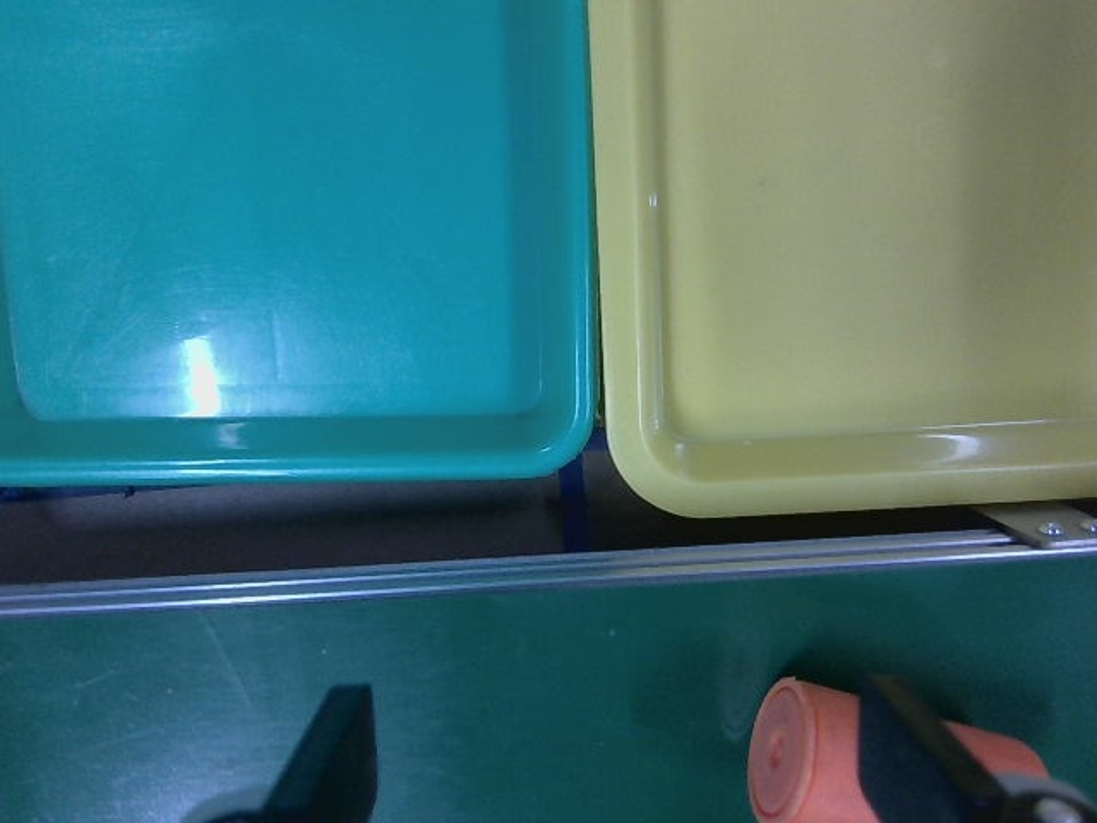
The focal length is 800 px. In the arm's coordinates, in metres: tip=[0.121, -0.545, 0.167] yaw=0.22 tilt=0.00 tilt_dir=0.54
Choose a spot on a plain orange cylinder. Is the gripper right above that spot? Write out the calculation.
Plain orange cylinder: at (801, 763)
Spot straight below the gripper: (581, 505)
Error right in the image ≈ 0.060 m
Error up in the image ≈ -0.054 m
Image right, in the arm's axes = (cos(yaw), sin(yaw)) = (cos(0.22), sin(0.22)) = (0.976, 0.218)
Image up, in the arm's axes = (-sin(yaw), cos(yaw)) = (-0.218, 0.976)
Move = error right × image right + error up × image up = 0.060 × (0.976, 0.218) + (-0.054) × (-0.218, 0.976) = (0.070, -0.040) m
Target = tip + move = (0.121, -0.545) + (0.070, -0.040) = (0.191, -0.585) m
Distance to move = √(0.070² + (-0.040)²) = 0.081 m
Lined up (within 0.02 m)? 0.081 ≥ 0.02, so no
